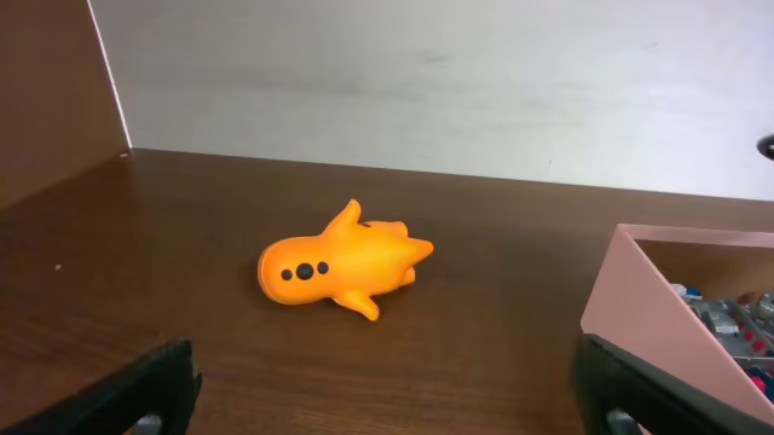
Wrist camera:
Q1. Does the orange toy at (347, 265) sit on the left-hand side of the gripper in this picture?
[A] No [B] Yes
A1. B

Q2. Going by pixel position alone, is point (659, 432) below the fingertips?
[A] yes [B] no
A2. A

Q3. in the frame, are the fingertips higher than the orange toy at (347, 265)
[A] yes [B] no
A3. B

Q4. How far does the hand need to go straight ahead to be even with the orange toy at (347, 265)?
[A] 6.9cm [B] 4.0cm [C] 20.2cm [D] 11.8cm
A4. C

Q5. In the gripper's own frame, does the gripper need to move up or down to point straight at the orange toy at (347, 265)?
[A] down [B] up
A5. A

